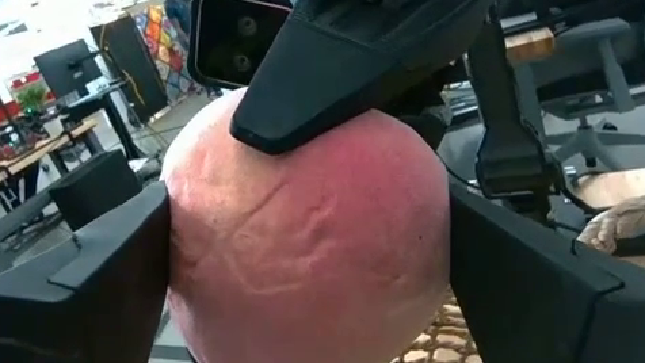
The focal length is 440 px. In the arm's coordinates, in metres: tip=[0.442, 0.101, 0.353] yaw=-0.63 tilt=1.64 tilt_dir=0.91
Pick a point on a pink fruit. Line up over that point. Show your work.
Pink fruit: pixel (305, 235)
Spot straight below the gripper: (315, 204)
Offset right in the picture: about -0.002 m
Offset up in the picture: about -0.025 m
Picture right, in the arm's axes = (cos(yaw), sin(yaw)) = (cos(-0.63), sin(-0.63)) = (0.808, -0.589)
Picture up, in the arm's axes = (-sin(yaw), cos(yaw)) = (0.589, 0.808)
Move = offset right * picture right + offset up * picture up = -0.002 * (0.808, -0.589) + (-0.025) * (0.589, 0.808) = (-0.016, -0.019) m
New position = tip + move = (0.442, 0.101) + (-0.016, -0.019) = (0.426, 0.082) m
Distance to move = sqrt((-0.016)^2 + (-0.019)^2) = 0.025 m
Lined up before moving (within 0.02 m)? 0.025 >= 0.02, so no
